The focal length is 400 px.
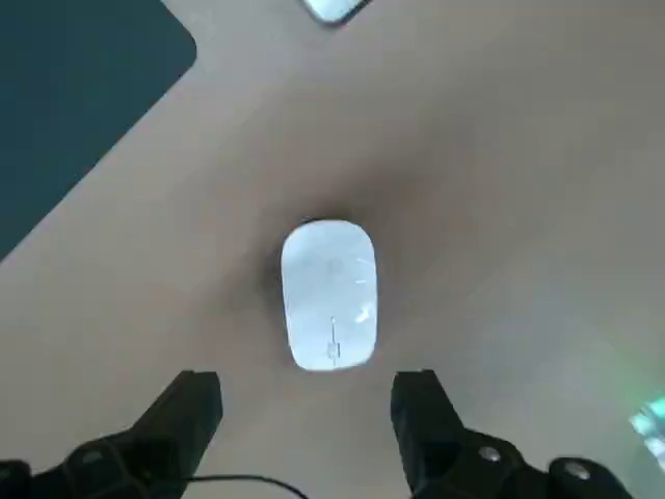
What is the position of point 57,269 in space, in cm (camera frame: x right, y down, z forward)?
(-17.1, 1.0, 24.5)

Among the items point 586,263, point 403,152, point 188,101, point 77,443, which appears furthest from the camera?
point 77,443

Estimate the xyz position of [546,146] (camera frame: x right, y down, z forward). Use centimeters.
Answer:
(12.8, -6.6, 24.3)

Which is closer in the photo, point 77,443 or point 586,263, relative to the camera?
point 586,263

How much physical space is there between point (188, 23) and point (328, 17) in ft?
0.230

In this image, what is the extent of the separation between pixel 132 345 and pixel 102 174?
0.118 meters

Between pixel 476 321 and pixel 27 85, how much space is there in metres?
0.305

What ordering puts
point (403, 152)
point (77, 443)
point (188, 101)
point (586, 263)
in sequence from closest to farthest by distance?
point (188, 101) → point (403, 152) → point (586, 263) → point (77, 443)

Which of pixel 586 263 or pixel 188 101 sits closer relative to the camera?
pixel 188 101

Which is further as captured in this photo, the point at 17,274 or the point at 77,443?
the point at 77,443

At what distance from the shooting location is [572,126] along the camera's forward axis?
239 millimetres

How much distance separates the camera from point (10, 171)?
21.9cm

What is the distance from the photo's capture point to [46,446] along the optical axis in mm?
302

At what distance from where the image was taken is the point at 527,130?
23.8 cm

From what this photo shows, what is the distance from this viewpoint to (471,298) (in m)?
0.283

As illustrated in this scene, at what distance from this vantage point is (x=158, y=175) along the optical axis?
0.228m

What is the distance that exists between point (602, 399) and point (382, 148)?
293mm

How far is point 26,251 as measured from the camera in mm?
238

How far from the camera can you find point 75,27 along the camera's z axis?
19.4 centimetres

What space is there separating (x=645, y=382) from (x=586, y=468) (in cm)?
33.0

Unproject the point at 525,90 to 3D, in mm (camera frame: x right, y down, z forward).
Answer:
(108, -93, 228)

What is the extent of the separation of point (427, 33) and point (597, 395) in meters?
0.319

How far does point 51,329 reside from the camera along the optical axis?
0.858 ft
